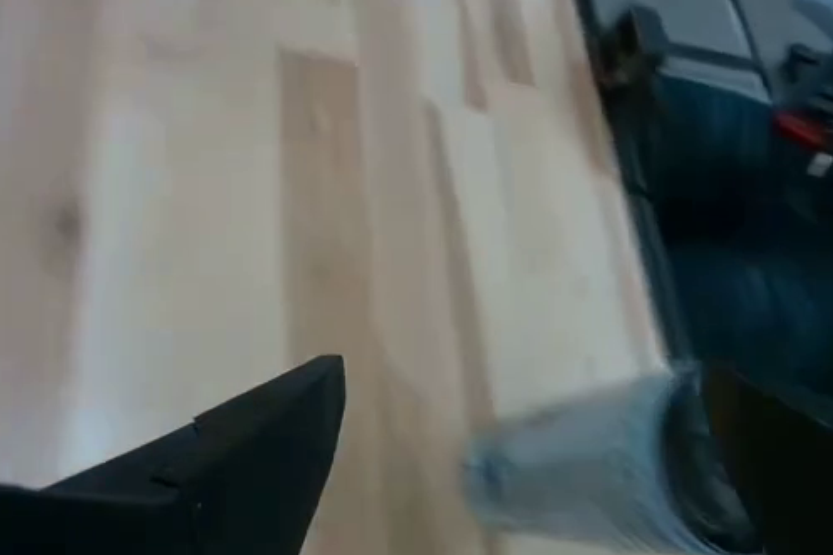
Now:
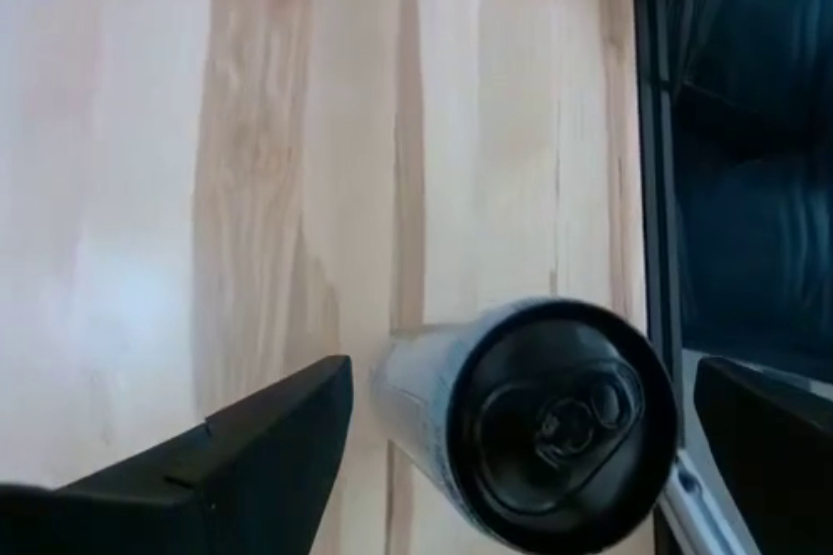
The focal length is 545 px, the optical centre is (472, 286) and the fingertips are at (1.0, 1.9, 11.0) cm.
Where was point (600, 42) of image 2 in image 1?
[589, 165]
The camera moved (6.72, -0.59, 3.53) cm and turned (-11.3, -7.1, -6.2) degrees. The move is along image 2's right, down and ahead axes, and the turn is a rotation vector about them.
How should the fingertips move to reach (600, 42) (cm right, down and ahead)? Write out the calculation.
In image 1: (589, 165)
Lens distortion: small
With the camera's turn undone = (589, 165) rotated by (11.3, 7.1, 6.2) degrees = (693, 57)
Shift in x = 693 - 600 = 93 px
Pixels from centre = 693 - 472 = 221 px
Depth = (focal length * move right - pixels from centre * move ahead) / shift = (545 * 6.72 - 221 * 3.53) / 93 = (3662.4 - 780.13) / 93 = 2882.27 / 93 = 31.0 cm
Right of the camera ≈ 7.4 cm
Down from the camera ≈ -14.0 cm
From the fingertips = (right, down, depth) - fingertips = (7.4, -14.0, 31.0) - (1.0, 1.9, 11.0) = (6.4, -15.9, 20.0) cm
Between the fingers? no
